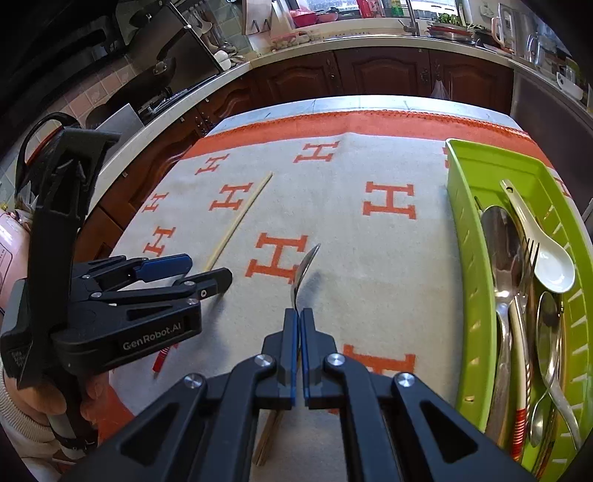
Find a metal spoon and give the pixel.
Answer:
[306,267]

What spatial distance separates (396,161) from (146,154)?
1.738ft

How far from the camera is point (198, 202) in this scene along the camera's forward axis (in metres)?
0.266

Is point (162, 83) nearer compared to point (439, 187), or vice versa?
point (439, 187)

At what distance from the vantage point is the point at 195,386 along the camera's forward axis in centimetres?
6.2

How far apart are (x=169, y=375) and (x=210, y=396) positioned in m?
0.123

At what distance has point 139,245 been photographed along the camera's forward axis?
0.855 feet

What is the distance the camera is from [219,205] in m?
0.247

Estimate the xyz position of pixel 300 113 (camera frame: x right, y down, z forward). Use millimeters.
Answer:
(6, -260, 357)

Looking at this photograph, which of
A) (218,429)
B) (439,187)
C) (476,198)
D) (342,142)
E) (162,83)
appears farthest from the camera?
(162,83)

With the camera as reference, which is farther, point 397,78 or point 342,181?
point 397,78

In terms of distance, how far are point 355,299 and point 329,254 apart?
41 millimetres

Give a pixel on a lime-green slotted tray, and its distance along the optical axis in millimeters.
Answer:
[463, 237], 126 millimeters

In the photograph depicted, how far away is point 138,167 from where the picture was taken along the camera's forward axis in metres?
0.406

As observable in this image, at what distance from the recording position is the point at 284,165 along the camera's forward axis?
255mm

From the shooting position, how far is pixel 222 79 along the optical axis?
566 millimetres

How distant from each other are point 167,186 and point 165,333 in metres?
0.335

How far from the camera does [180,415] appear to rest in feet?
0.159

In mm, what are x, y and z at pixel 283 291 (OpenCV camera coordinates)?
(-10, 26, 163)
